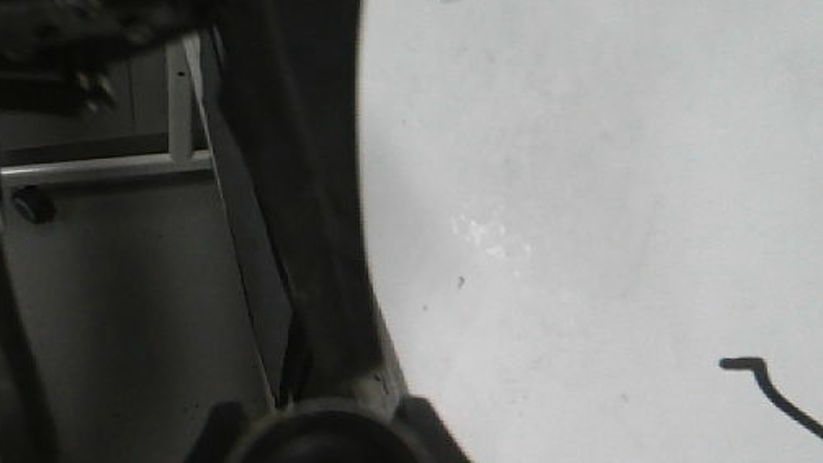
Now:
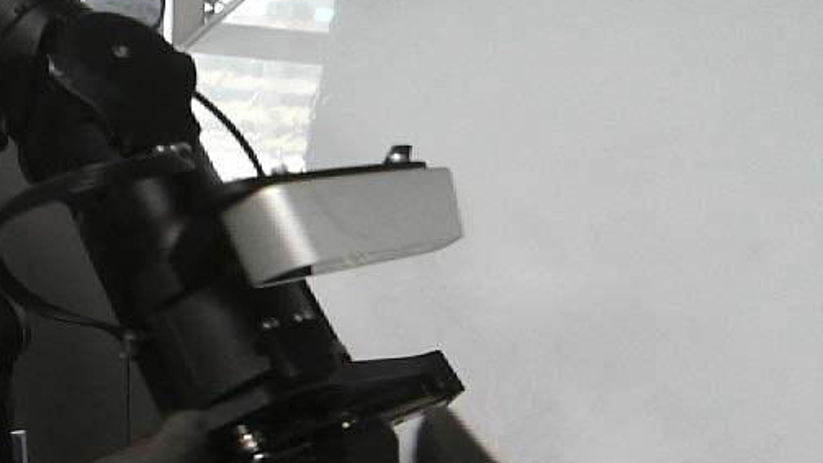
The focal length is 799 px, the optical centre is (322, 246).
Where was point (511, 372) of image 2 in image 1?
[589, 23]
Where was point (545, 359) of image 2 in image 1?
[641, 7]
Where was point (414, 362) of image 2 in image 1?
moved
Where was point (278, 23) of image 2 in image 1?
out of view
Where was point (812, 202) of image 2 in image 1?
out of view
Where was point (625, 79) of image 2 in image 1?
out of view
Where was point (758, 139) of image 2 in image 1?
out of view
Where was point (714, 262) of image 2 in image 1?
out of view
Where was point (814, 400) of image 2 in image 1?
out of view
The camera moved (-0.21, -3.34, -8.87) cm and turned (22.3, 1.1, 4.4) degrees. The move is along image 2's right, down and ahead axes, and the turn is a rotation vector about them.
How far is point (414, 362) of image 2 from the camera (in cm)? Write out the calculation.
Match in image 1: it moved, so can't triangulate
Depth ≈ 28.9 cm
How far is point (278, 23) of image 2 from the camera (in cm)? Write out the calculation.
Match in image 1: out of view, so can't triangulate
Depth ≈ 82.3 cm
